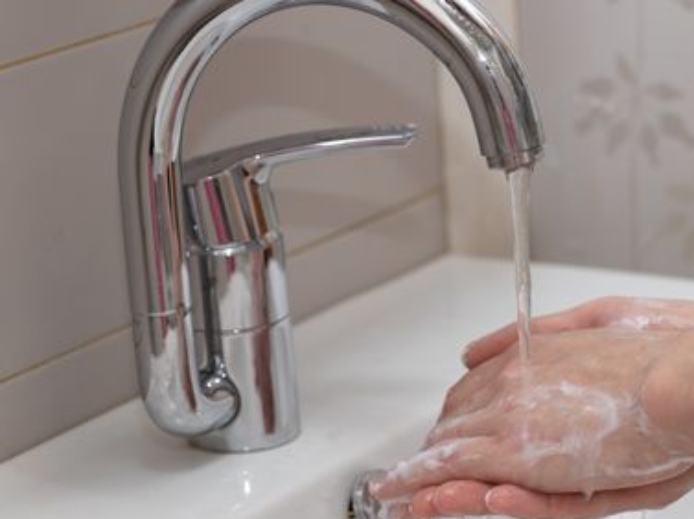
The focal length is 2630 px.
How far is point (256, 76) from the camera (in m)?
1.442
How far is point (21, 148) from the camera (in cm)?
130.8
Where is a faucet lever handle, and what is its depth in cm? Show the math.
Position in the image: (291, 151)
Edges: (183, 172), (415, 127)
Size in pixels = √((415 − 183)² + (172 − 127)²) = 236 px
Physical size ≈ 11.5 cm
Depth = focal length × physical size ÷ size in pixels = 2630 × 11.5 ÷ 236 = 128.2 cm
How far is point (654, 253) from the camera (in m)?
1.580
